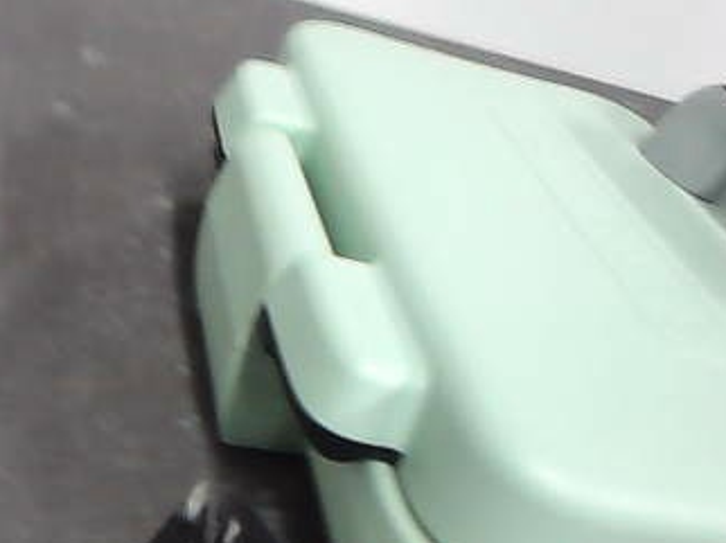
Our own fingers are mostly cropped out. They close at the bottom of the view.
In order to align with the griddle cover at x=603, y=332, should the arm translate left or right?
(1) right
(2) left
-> 1
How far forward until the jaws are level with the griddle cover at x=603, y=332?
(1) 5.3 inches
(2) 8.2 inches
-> 1
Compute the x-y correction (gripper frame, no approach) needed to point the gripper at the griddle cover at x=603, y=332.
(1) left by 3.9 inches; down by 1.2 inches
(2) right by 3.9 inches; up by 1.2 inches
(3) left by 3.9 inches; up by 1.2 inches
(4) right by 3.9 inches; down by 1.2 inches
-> 4
